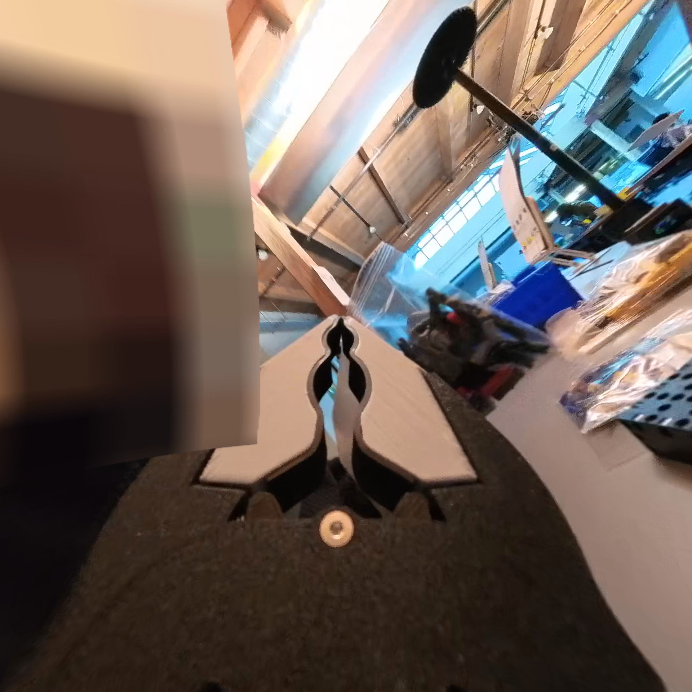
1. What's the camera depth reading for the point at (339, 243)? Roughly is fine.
about 495 centimetres
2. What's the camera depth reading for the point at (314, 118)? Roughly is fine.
about 235 centimetres
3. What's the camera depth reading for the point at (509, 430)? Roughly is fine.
about 31 centimetres
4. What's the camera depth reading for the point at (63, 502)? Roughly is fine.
about 20 centimetres
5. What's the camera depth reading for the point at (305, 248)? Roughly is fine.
about 449 centimetres
